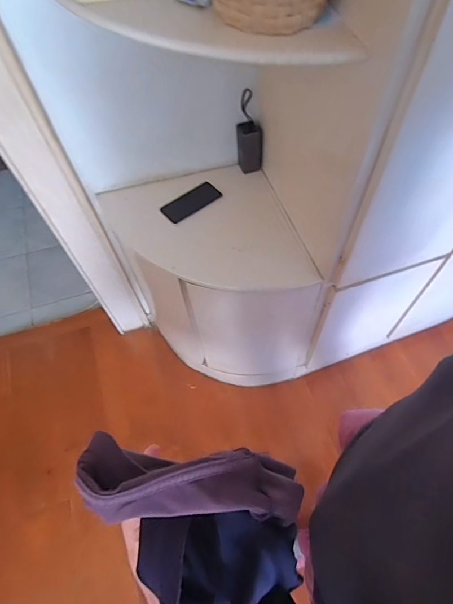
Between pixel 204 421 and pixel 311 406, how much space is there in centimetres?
40.6

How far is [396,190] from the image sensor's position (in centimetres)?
66.2

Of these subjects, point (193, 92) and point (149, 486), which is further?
point (193, 92)

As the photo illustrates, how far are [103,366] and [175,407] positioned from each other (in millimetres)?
336

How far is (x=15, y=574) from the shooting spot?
126.2 centimetres

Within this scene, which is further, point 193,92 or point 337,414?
point 337,414

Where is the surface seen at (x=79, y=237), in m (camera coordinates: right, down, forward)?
(-0.392, -0.180, 1.110)

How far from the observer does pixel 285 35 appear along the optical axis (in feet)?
1.580

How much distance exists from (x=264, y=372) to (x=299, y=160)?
2.472 ft

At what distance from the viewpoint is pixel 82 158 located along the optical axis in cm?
96.4

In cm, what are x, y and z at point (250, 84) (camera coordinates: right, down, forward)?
(6.2, -50.1, 84.8)

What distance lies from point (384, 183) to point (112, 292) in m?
0.982

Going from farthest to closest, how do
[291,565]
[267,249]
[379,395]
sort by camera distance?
1. [379,395]
2. [267,249]
3. [291,565]

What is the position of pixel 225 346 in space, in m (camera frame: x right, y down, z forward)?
(0.009, 0.139, 1.195)

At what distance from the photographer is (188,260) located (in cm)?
89.1

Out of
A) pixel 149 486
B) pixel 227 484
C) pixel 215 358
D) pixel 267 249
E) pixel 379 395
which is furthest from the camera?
pixel 379 395

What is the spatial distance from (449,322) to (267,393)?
86.5 cm

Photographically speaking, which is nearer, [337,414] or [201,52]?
[201,52]

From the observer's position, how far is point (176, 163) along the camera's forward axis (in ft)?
3.385

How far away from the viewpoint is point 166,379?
1.492 metres

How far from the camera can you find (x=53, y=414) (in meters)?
1.517

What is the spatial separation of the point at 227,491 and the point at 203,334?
2.802 feet

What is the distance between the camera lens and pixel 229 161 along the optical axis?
3.411ft
